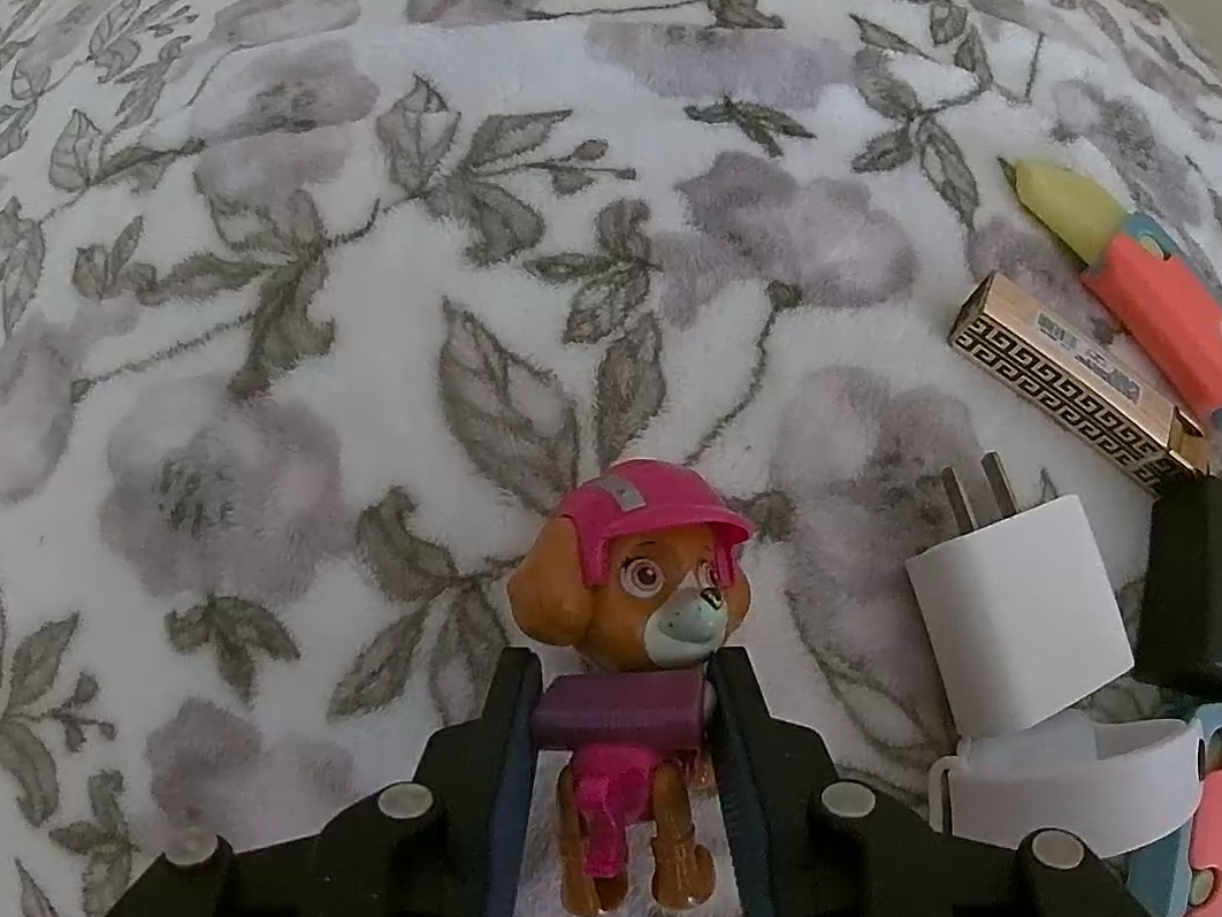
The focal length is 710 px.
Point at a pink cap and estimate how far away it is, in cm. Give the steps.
Location: (641, 494)
Edge pixels: (572, 521), (748, 523)
Size in the image = sqrt((748 - 572)**2 + (523 - 521)**2) = 176 px
True size ~ 2.9 cm
Depth = focal length * true size / size in the image = 710 * 2.9 / 176 = 11.7 cm
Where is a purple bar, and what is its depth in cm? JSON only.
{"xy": [654, 707], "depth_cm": 9.9}
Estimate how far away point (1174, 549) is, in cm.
14.0
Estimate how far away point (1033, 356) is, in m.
0.15
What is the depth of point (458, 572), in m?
0.15
